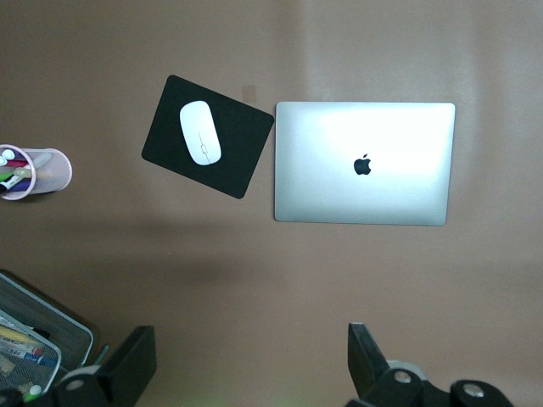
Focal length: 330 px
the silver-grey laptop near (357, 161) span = 29.9 cm.
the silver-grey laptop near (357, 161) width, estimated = 20.8 cm.
